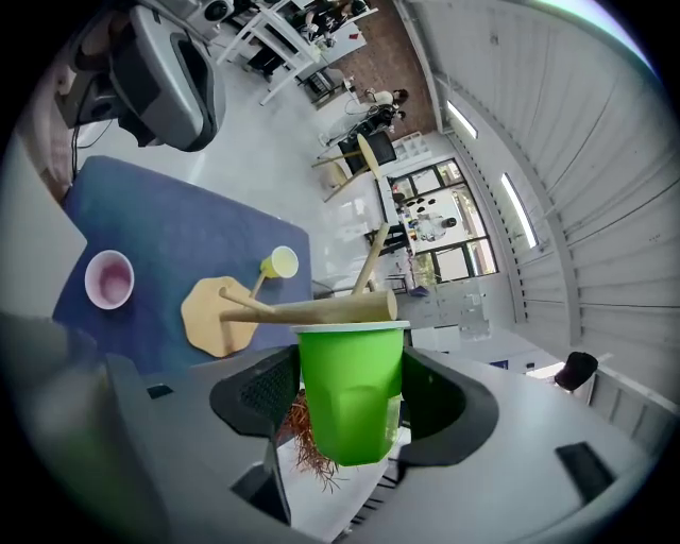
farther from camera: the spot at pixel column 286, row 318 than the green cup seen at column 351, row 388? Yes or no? Yes
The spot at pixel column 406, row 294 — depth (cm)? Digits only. 336.3
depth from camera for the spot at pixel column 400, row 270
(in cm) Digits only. 358.3
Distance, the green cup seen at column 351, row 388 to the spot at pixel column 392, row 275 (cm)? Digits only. 359.3
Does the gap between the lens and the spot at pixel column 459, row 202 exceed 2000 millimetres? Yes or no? Yes
